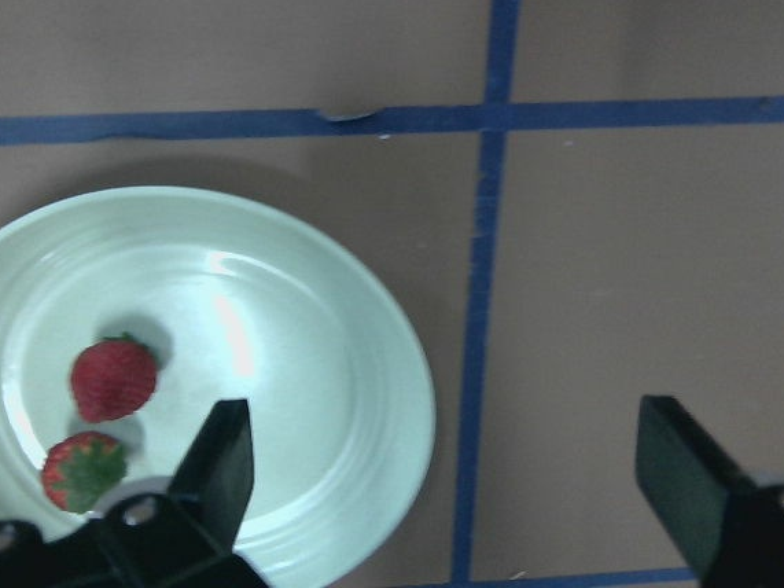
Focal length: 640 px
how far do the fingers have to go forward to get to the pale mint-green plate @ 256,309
90 mm.
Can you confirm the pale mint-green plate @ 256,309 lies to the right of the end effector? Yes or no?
No.
